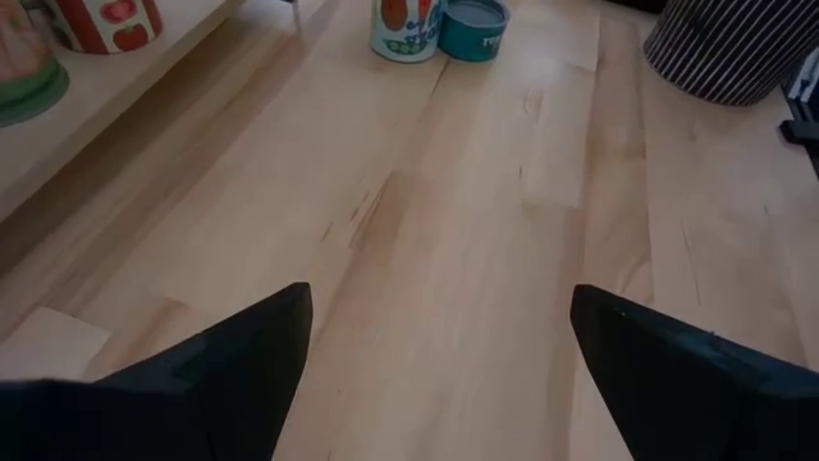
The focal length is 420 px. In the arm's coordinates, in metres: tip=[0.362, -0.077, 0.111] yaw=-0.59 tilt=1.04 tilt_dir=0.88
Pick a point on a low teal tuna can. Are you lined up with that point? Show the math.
Low teal tuna can: at (481, 33)
Where the gripper would land if it went straight down: (394, 426)
Error right in the picture ≈ 0.064 m
Error up in the picture ≈ 0.318 m
Picture right, in the arm's axes = (cos(yaw), sin(yaw)) = (cos(-0.59), sin(-0.59)) = (0.831, -0.556)
Picture up, in the arm's axes = (-sin(yaw), cos(yaw)) = (0.556, 0.831)
Move = error right × picture right + error up × picture up = 0.064 × (0.831, -0.556) + 0.318 × (0.556, 0.831) = (0.230, 0.229) m
Goal = tip + move = (0.362, -0.077) + (0.230, 0.229) = (0.592, 0.152) m
Distance to move = √(0.230² + 0.229²) = 0.325 m
Lined up (within 0.02 m)? 0.325 ≥ 0.02, so no
